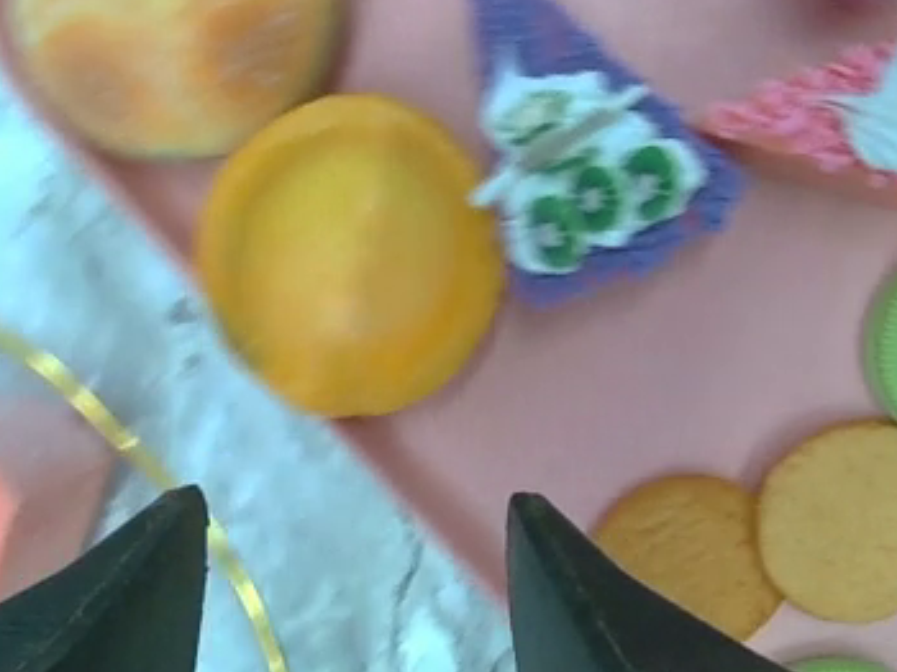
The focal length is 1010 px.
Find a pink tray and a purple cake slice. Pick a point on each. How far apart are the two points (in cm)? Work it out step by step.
Pink tray: at (695, 368), depth ~ 21.8 cm
Purple cake slice: at (606, 180), depth ~ 18.2 cm
Difference in the image plane ~ 4.3 cm
Depth difference = 21.8 - 18.2 = 3.6 cm
Total distance = sqrt(difference in the image plane**2 + depth difference**2) = sqrt(4.3**2 + 3.6**2) = 5.6 cm
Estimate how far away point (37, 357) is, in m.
0.25
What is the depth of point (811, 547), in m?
0.21
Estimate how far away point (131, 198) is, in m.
0.24
